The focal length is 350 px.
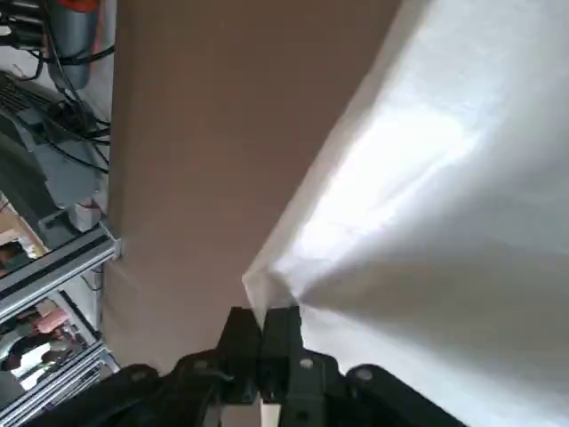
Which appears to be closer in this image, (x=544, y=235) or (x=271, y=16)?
(x=544, y=235)

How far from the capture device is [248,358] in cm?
11.1

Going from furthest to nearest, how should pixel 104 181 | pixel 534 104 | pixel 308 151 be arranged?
pixel 104 181, pixel 308 151, pixel 534 104

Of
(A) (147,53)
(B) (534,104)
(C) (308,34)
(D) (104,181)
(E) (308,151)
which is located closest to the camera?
(B) (534,104)

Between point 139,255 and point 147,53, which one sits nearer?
point 147,53

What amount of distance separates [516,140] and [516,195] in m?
0.019

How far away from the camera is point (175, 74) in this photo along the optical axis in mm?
226

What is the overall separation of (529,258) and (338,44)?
0.111 metres

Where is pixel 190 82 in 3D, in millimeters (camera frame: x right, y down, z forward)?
(-62, -86, 219)

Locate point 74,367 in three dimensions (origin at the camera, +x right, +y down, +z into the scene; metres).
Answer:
(-1.430, 1.012, 2.287)

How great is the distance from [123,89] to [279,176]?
0.559ft

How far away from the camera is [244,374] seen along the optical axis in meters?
0.111

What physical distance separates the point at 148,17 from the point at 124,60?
0.056 m

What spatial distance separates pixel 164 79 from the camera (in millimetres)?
238

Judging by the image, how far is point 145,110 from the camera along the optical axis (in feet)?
0.905

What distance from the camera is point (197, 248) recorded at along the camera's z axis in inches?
13.32

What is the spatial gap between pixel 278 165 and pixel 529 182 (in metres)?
0.127

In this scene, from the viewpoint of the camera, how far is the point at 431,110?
11.3 centimetres

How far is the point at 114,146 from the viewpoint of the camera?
352mm

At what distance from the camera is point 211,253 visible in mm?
324

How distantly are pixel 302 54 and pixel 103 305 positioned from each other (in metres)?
0.943

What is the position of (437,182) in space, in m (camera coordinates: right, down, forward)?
(0.055, -0.013, 0.126)

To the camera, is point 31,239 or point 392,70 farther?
point 31,239
